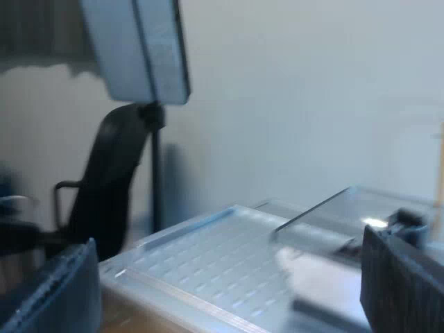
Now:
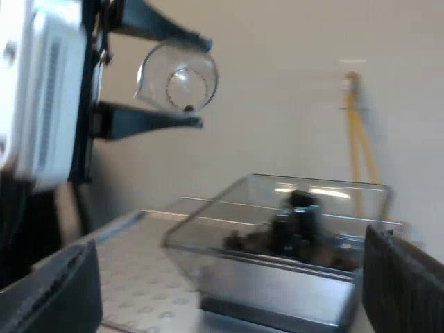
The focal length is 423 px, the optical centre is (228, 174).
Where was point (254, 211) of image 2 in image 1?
[350, 224]
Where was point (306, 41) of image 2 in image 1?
[406, 60]
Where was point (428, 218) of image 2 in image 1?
out of view
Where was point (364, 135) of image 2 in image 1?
out of view
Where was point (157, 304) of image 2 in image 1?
[250, 297]
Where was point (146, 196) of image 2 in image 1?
[219, 196]
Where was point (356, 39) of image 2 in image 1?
out of view
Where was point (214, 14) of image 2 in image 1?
[313, 25]
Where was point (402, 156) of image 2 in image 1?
out of view
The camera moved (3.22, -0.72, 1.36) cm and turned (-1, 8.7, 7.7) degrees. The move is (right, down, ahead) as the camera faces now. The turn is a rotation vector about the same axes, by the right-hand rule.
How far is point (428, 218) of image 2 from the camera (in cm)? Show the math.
Same point in image 1: out of view, so can't triangulate
Estimated depth ≈ 106.7 cm
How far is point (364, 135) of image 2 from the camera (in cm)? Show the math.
Same point in image 1: out of view, so can't triangulate
Estimated depth ≈ 107.3 cm
